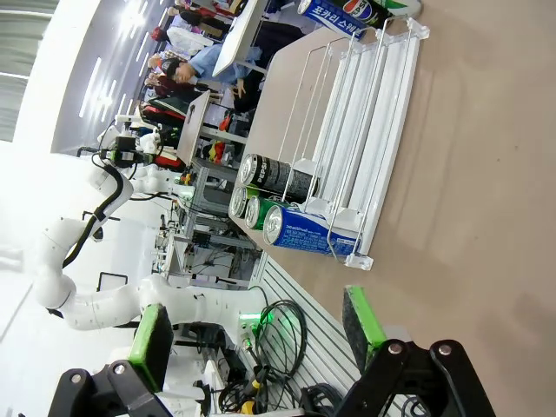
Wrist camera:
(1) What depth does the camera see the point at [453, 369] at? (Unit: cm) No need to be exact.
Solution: 8 cm.
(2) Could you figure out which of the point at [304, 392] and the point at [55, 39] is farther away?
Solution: The point at [55, 39].
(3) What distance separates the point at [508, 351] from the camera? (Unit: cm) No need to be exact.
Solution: 22 cm.
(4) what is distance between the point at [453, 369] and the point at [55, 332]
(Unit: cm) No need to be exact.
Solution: 415 cm.
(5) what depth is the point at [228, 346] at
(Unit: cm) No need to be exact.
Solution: 116 cm.
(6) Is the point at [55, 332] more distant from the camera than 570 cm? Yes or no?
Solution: No.
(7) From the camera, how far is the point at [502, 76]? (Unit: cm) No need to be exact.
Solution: 27 cm.
